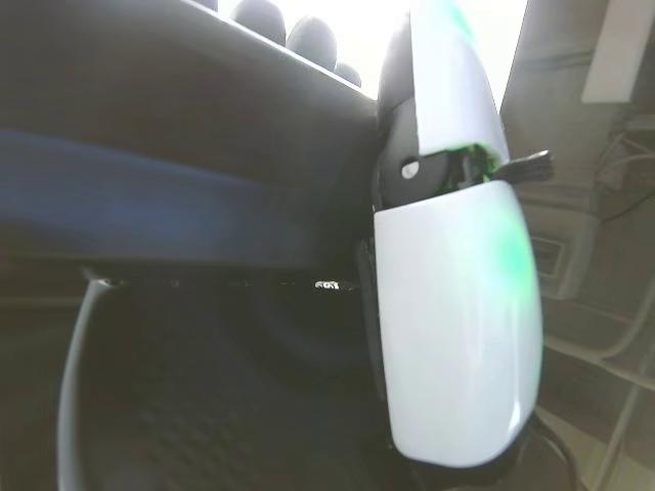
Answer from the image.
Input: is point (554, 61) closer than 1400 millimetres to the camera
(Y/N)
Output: N
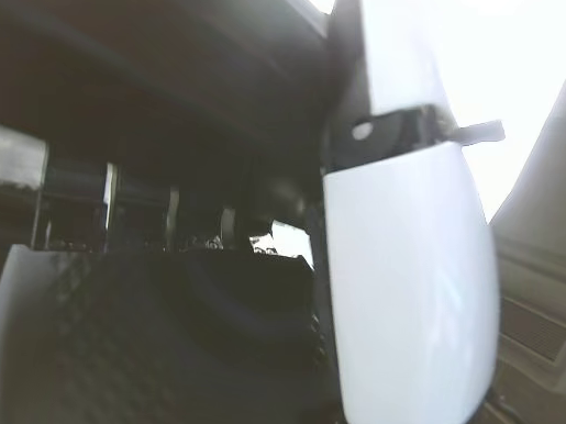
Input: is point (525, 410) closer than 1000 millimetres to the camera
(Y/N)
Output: N
